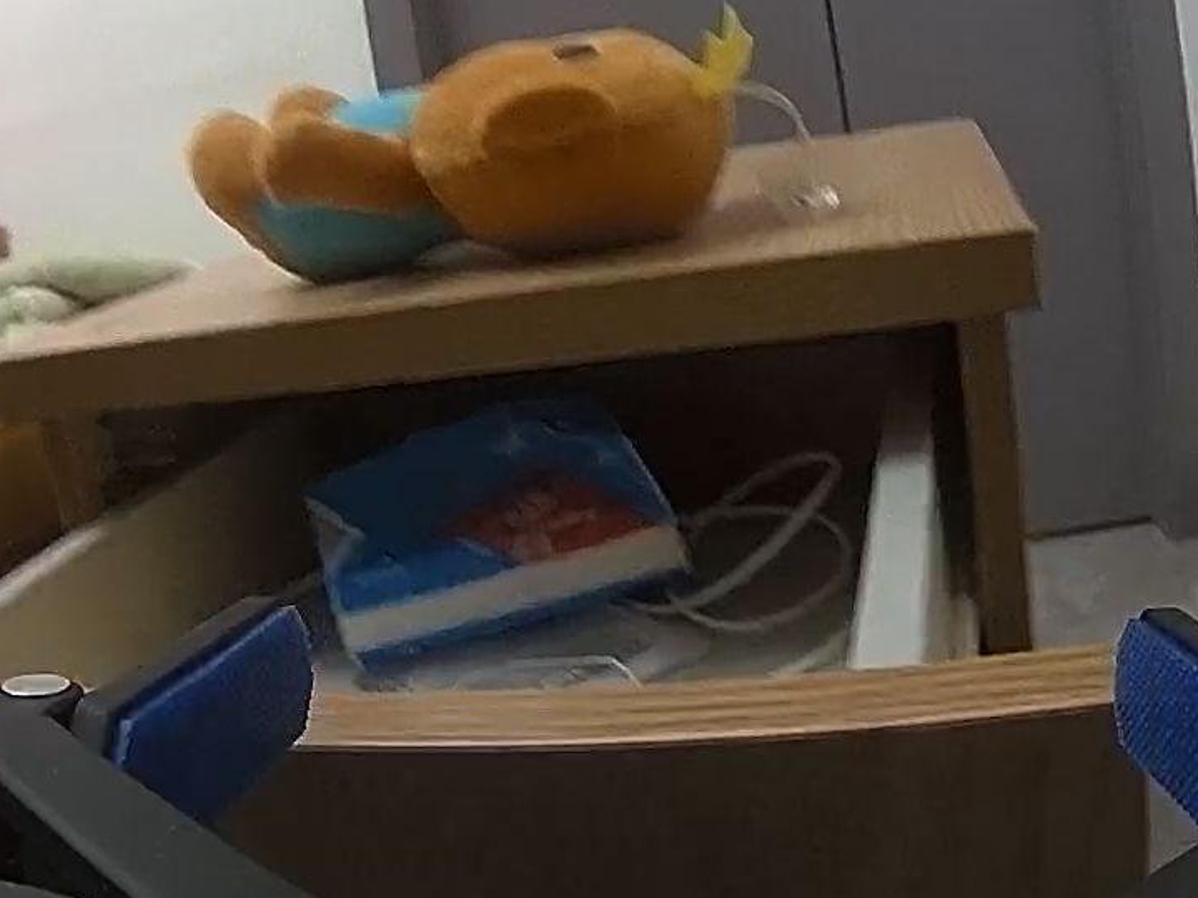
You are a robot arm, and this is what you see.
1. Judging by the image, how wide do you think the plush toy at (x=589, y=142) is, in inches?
Roughly 2.5 inches.
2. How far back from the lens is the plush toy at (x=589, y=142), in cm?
Approximately 38.0 centimetres.
